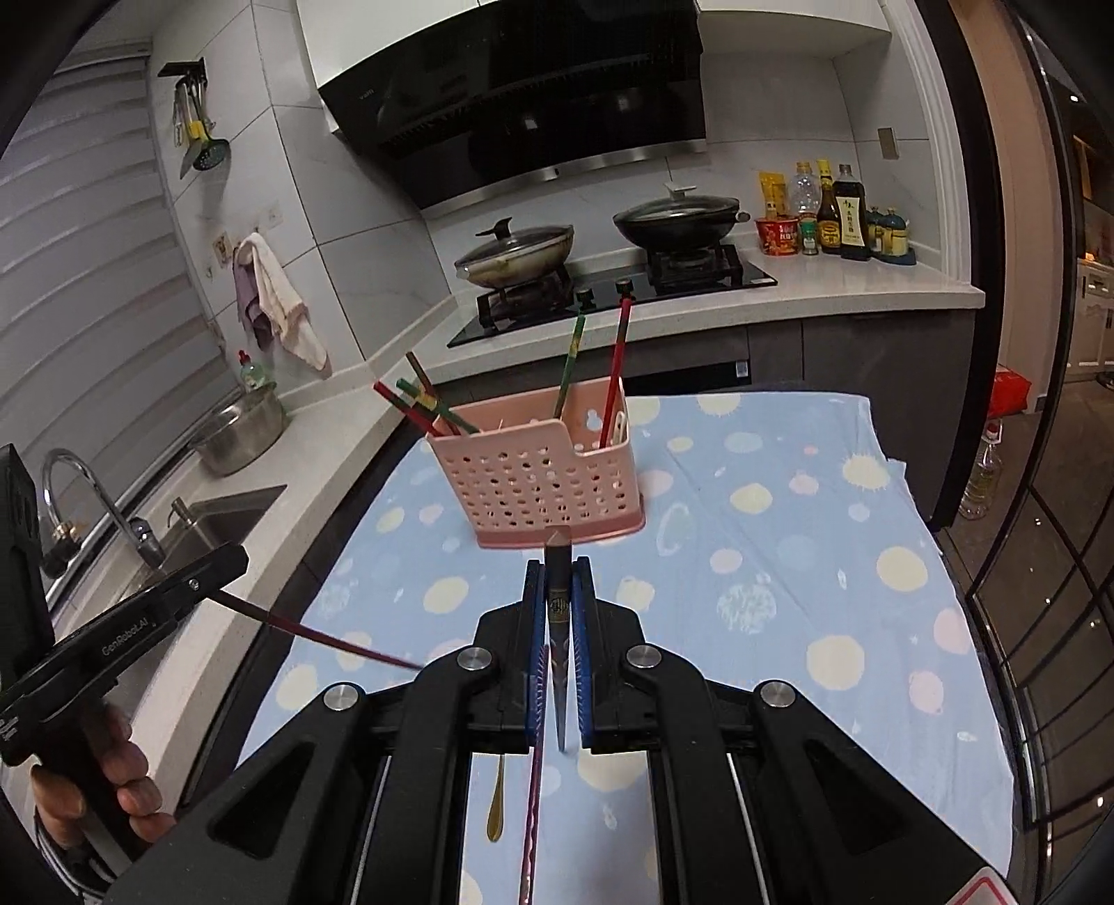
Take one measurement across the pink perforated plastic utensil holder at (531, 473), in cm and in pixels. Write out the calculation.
Actual size: about 18.0 cm
Edges: (453, 488), (631, 451)
Apparent size = sqrt((631 - 453)^2 + (488 - 451)^2) = 182 px
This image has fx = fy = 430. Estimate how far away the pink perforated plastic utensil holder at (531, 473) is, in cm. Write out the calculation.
Distance = focal length * actual size / apparent size = 430 * 18.0 / 182 = 42.5 cm
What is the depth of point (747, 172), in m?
0.99
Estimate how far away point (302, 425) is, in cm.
86.3
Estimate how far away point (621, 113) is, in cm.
85.5
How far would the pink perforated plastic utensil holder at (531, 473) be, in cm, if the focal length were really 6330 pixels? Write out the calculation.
Distance = focal length * actual size / apparent size = 6330 * 18.0 / 182 = 626.0 cm
